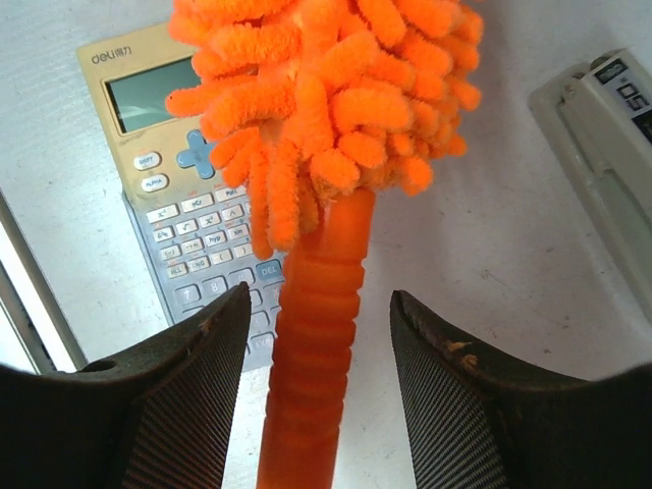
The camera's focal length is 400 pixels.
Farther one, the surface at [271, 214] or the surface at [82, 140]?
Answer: surface at [82, 140]
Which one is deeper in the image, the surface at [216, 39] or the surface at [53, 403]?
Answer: surface at [216, 39]
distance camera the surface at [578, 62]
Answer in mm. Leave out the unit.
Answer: 196
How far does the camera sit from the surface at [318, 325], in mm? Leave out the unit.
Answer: 116
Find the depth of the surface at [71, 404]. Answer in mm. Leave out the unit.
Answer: 47
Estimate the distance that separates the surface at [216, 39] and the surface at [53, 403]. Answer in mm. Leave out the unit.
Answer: 88
